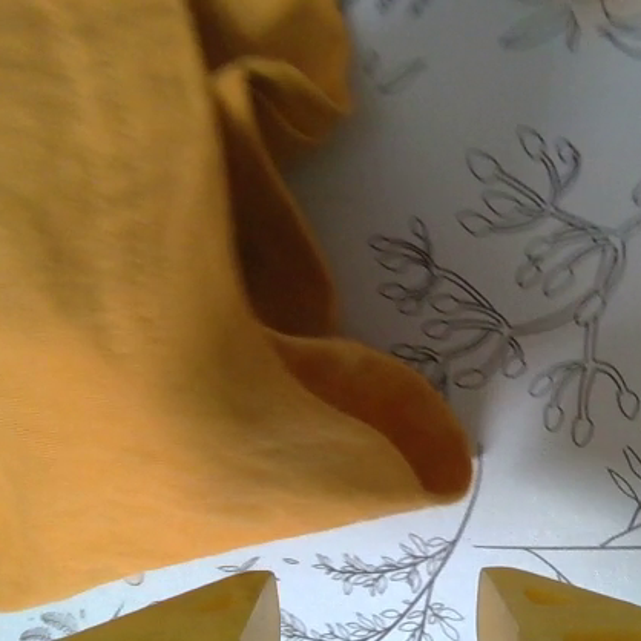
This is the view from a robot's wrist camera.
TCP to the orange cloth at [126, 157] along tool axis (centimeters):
3.3
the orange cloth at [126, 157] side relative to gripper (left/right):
left
